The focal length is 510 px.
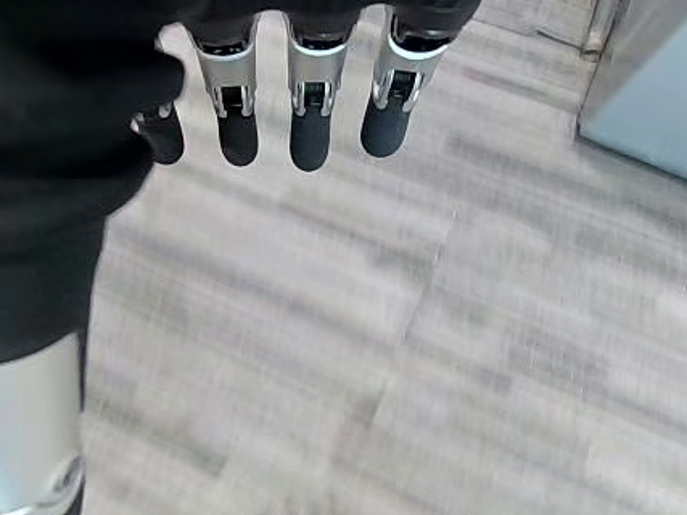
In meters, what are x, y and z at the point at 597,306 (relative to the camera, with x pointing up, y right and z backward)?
(-0.061, 0.302, -0.665)

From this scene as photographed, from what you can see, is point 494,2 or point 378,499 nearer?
point 378,499

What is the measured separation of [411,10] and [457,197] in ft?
2.000

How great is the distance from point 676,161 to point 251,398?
0.591 meters

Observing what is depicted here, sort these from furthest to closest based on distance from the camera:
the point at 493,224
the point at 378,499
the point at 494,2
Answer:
the point at 494,2 > the point at 493,224 > the point at 378,499

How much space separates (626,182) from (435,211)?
0.246m

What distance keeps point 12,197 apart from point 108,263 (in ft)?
2.153

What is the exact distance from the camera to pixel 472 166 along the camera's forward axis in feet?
2.350

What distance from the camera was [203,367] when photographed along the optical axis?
606 millimetres

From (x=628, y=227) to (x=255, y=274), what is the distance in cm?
47.4

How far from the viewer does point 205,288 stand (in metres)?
0.637

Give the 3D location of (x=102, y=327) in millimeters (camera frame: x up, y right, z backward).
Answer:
(-90, -312, -614)

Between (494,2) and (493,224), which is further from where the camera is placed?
(494,2)

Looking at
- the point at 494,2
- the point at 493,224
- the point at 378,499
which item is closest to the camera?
the point at 378,499

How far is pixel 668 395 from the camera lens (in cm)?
63.8

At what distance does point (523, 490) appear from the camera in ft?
1.938

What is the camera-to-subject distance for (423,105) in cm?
74.3

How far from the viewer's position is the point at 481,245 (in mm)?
681

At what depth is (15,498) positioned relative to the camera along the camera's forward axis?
6.5 centimetres

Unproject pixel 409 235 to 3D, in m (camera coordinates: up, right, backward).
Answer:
(0.027, 0.083, -0.678)

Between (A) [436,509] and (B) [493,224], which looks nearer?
(A) [436,509]

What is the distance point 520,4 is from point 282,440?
0.707 metres

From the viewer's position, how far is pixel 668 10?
60.0 centimetres
